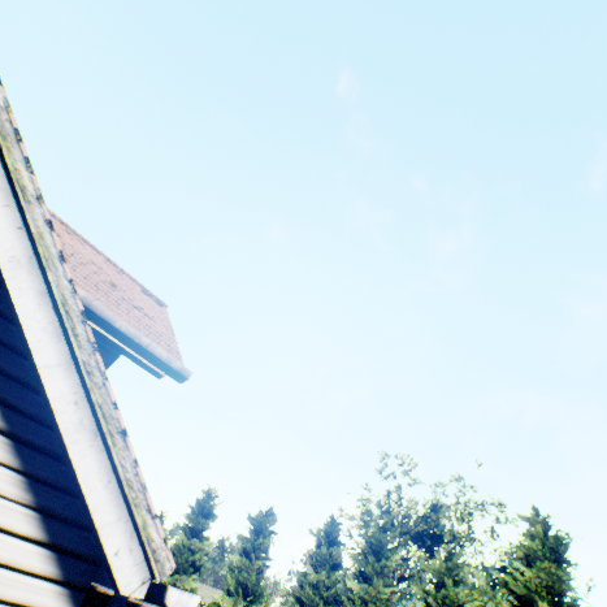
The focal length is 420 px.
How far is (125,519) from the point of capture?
2.48 metres

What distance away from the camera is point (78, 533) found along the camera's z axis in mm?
2600

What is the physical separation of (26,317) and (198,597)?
2053mm

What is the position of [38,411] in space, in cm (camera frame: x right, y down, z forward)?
(-177, 73, 265)

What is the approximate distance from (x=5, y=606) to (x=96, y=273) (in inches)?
146

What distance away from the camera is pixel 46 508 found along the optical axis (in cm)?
251

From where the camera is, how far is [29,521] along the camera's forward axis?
2.42 meters

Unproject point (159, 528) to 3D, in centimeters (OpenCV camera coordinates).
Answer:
(-95, 148, 254)

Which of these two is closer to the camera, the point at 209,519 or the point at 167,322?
the point at 167,322

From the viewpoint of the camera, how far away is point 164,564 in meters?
2.49

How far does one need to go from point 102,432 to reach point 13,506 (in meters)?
0.70

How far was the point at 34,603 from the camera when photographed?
2.31 metres

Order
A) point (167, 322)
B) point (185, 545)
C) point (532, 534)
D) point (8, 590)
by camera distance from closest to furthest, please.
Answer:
point (8, 590) < point (167, 322) < point (532, 534) < point (185, 545)

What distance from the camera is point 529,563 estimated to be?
23602 mm

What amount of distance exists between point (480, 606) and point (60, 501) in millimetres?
87971

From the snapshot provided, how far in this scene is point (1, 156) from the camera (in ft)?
8.35

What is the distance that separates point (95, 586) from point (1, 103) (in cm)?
380

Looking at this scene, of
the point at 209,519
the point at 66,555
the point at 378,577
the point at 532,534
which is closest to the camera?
the point at 66,555

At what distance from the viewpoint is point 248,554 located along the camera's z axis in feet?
112

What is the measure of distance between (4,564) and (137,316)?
120 inches

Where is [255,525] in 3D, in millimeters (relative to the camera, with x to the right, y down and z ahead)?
(-4378, 20093, 35156)

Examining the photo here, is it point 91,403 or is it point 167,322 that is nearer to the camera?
point 91,403
